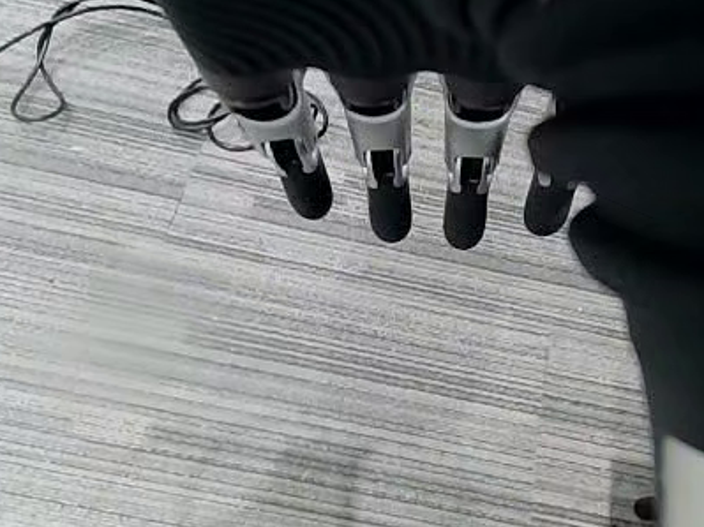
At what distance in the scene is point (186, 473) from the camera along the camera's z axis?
0.548 m

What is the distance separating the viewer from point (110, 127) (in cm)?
73.9

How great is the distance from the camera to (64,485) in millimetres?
554

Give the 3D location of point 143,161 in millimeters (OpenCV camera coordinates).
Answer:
(-238, -117, 714)

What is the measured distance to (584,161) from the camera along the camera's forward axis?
6.2 cm

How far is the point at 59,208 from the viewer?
0.691 m

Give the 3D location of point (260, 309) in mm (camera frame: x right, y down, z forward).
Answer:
(-97, 51, 620)

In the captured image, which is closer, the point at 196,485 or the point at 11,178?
the point at 196,485

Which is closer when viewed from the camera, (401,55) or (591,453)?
(401,55)

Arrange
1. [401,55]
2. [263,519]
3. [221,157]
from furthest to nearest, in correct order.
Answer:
[221,157] > [263,519] > [401,55]

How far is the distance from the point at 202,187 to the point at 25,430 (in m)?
0.307

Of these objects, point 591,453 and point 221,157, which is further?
point 221,157

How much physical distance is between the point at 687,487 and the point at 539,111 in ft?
2.387

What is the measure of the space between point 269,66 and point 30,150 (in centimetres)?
73.3

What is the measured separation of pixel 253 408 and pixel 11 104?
0.487 meters

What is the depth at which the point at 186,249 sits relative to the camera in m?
0.658

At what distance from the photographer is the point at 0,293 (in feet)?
2.125

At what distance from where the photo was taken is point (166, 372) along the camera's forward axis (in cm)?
59.5

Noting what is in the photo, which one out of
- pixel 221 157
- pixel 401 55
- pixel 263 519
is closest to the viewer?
pixel 401 55

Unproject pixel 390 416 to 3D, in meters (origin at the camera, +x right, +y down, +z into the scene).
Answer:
(0.039, 0.158, 0.558)

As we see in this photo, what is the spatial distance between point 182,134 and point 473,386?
46.2 centimetres

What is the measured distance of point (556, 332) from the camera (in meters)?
0.590

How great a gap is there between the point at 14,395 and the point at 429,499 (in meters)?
0.419
